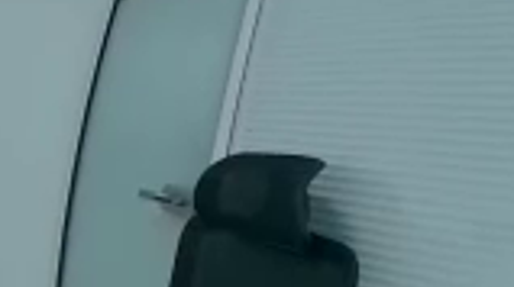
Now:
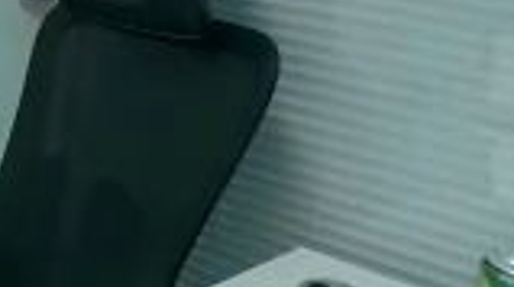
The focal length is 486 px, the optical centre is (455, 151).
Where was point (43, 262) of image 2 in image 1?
out of view
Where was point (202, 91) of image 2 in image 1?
out of view
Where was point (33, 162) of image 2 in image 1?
out of view
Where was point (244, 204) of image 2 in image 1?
out of view
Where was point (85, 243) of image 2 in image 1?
out of view
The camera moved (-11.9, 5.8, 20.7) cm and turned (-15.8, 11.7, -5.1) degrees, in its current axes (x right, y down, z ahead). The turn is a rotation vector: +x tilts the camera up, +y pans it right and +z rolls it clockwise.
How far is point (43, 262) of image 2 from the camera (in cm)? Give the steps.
In image 1: out of view, so can't triangulate
Depth by eye: about 55.2 cm
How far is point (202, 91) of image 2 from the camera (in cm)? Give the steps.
In image 1: out of view, so can't triangulate
Depth by eye: about 53.9 cm
